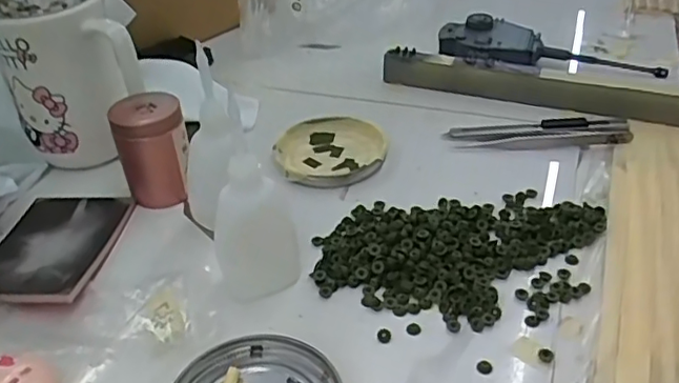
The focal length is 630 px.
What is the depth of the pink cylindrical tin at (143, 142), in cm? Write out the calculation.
Edges: (138, 93), (166, 208)
Actual span ~ 7.8 cm
Span in the image = sqrt((166 - 138)**2 + (208 - 93)**2) = 118 px
Distance = focal length * actual span / span in the image = 630 * 7.8 / 118 = 41.6 cm
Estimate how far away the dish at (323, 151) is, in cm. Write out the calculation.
Edges: (272, 151), (387, 151)
Actual span ~ 8.3 cm
Span in the image = 387 - 272 = 115 px
Distance = focal length * actual span / span in the image = 630 * 8.3 / 115 = 45.5 cm
